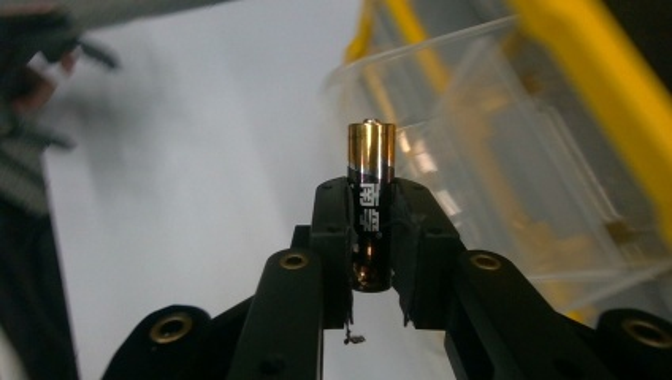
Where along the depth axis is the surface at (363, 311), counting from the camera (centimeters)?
39.6

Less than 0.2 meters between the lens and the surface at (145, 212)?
No

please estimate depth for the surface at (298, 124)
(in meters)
0.459

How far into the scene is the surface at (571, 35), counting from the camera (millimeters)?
133

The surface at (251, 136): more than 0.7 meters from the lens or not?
No

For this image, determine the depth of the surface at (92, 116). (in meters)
0.438

